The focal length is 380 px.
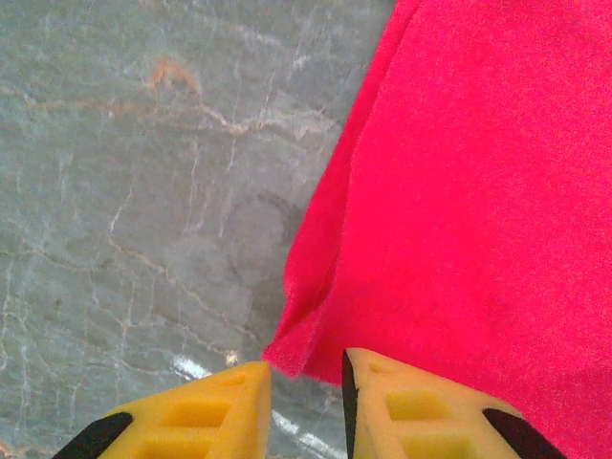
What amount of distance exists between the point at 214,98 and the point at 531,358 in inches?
5.28

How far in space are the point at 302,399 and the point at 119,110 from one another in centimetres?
12.0

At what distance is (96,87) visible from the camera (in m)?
0.133

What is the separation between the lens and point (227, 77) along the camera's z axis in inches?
5.12

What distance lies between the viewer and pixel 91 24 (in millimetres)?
133

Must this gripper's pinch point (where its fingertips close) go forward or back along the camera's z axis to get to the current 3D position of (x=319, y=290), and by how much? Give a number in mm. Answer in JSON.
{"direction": "forward", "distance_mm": 28}

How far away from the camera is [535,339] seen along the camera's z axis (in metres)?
0.117

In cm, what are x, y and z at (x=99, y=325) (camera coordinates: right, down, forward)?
(-7.2, 3.4, 13.4)

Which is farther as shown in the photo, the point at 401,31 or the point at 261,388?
the point at 401,31

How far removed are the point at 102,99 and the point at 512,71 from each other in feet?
0.460

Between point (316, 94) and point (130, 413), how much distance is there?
10.7 cm

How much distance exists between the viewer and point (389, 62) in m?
0.124

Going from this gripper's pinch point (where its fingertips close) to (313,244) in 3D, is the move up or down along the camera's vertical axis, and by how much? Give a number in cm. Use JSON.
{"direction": "up", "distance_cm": 3.0}

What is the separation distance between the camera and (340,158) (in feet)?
0.415

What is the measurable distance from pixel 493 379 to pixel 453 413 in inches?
2.58

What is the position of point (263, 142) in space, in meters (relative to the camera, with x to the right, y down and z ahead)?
(-0.013, -0.030, 0.129)

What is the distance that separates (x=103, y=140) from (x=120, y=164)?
0.036 feet

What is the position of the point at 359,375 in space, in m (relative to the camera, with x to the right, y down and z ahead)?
(0.012, 0.030, 0.078)

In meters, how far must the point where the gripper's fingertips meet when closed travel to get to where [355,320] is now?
0.032

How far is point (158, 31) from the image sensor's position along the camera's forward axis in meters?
0.131

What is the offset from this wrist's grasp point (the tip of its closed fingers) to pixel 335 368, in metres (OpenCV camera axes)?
(0.010, 0.010, 0.027)

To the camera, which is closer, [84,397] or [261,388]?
[261,388]

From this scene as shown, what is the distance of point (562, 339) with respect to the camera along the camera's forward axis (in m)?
0.117

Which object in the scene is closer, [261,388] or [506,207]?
[261,388]

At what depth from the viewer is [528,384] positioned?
11.6 cm
